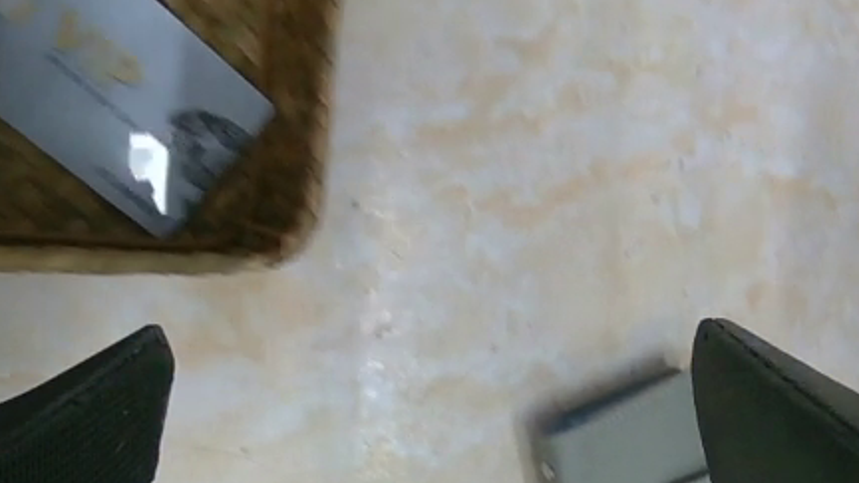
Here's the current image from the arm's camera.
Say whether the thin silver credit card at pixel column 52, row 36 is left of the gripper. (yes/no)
Yes
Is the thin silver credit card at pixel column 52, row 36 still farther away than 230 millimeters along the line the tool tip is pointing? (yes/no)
No
